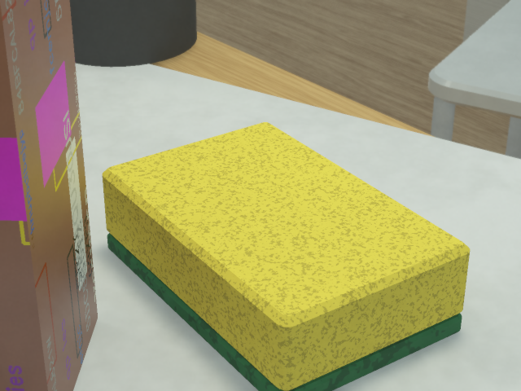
Of the sponge seen at (284, 258) and the point at (99, 268), the lower depth value goes to the sponge seen at (284, 258).
In this image, the depth of the point at (339, 233) is roughly 0.299 metres.
Judging by eye, the point at (327, 308) is 0.269 metres from the camera.
distance from the sponge seen at (284, 258) to the point at (339, 233) is roughly 0.021 metres
The distance from the camera to the point at (235, 35) comes out to 2.759 metres.
The camera is separated from the point at (20, 215) by 0.231 metres.
